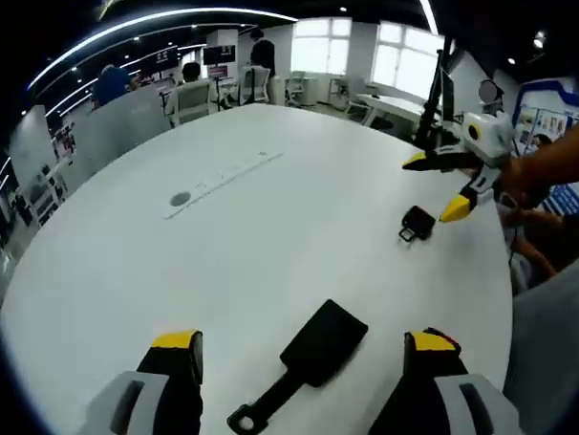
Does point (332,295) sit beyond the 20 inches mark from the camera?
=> no
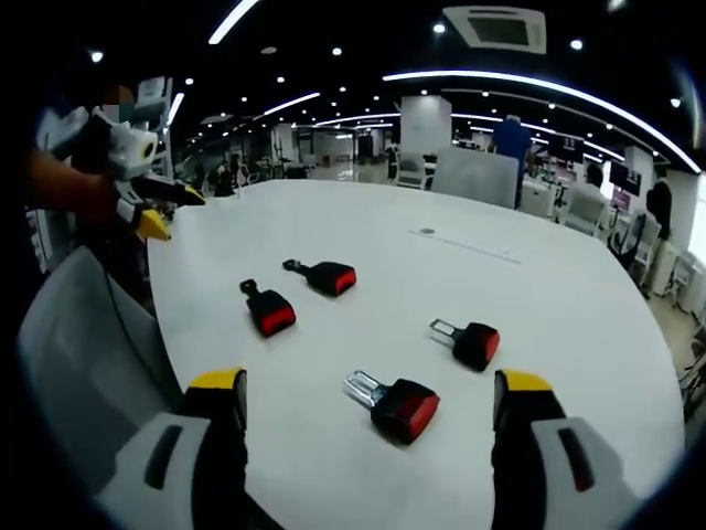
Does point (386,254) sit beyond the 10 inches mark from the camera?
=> yes
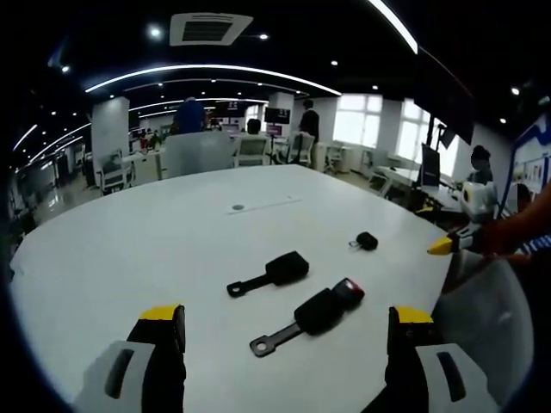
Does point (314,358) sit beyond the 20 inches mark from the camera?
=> no
